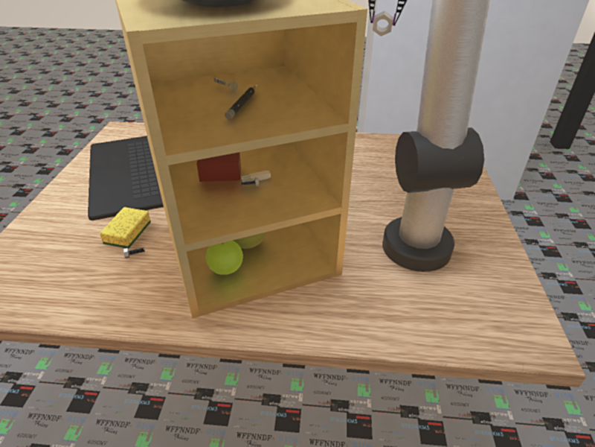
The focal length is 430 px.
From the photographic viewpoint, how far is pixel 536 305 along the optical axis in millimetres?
721

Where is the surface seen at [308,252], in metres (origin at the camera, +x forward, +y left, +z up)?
(0.803, -0.020, -0.053)

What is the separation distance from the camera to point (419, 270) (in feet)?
2.54

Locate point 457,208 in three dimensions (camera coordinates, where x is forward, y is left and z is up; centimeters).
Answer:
(93.4, -34.6, 3.3)

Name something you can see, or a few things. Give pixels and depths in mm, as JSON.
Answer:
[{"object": "marker", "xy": [240, 103], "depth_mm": 617}, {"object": "nut", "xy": [382, 30], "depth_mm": 898}, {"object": "plug", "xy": [255, 175], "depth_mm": 726}, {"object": "block", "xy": [219, 167], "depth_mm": 717}]

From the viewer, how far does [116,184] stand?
980 millimetres

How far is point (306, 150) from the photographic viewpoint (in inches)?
30.00

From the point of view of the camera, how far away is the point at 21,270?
2.564ft

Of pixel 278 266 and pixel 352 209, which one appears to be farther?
pixel 352 209

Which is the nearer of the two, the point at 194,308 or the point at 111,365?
the point at 194,308

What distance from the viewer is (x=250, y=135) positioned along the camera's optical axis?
0.56 meters

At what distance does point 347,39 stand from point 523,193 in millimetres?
2294

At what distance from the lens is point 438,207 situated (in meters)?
0.72

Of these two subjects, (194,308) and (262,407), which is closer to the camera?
(194,308)

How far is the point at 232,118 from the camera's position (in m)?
0.60

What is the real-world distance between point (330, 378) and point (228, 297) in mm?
966

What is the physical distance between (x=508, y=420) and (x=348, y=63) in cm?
138.2

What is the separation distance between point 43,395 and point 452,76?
5.323ft
